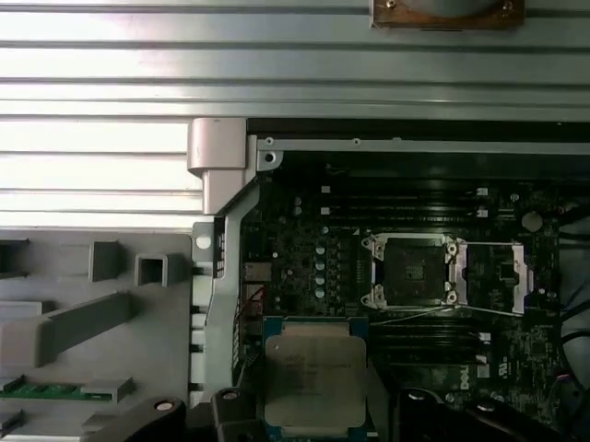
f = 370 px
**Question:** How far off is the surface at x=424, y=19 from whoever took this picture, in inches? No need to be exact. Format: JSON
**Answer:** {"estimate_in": 15}

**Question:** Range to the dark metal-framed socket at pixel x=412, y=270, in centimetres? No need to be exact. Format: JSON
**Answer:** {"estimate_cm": 35}

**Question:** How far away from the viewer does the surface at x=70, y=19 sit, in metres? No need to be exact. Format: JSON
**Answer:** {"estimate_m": 0.39}

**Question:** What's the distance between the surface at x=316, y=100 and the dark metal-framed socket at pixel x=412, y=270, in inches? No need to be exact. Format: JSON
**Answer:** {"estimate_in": 8}

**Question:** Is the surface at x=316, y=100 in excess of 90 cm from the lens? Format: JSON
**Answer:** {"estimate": false}

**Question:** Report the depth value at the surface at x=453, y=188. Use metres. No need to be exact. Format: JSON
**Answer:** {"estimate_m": 0.36}

